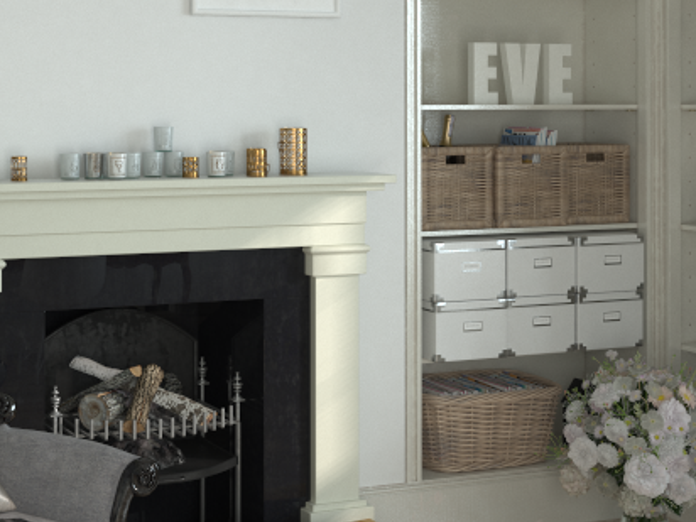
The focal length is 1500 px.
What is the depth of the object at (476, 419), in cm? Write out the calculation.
Edges: (476, 370), (476, 470)
Real size ≈ 33.6 cm
Size in the image = 470 − 370 = 100 px
Distance from the camera = focal length × real size / size in the image = 1500 × 33.6 / 100 = 504.0 cm
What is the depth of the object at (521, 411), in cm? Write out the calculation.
Edges: (525, 373), (525, 464)
Real size ≈ 31.2 cm
Size in the image = 464 − 373 = 91 px
Distance from the camera = focal length × real size / size in the image = 1500 × 31.2 / 91 = 514.3 cm
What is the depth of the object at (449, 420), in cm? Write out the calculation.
Edges: (449, 373), (449, 467)
Real size ≈ 31.7 cm
Size in the image = 467 − 373 = 94 px
Distance from the camera = focal length × real size / size in the image = 1500 × 31.7 / 94 = 505.9 cm
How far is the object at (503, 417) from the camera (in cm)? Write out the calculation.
Edges: (498, 370), (498, 464)
Real size ≈ 32.0 cm
Size in the image = 464 − 370 = 94 px
Distance from the camera = focal length × real size / size in the image = 1500 × 32.0 / 94 = 510.6 cm
